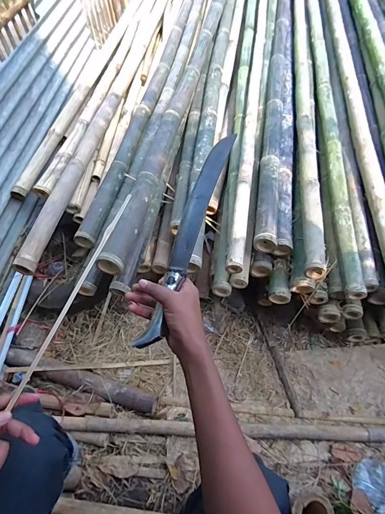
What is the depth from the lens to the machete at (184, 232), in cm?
53.4
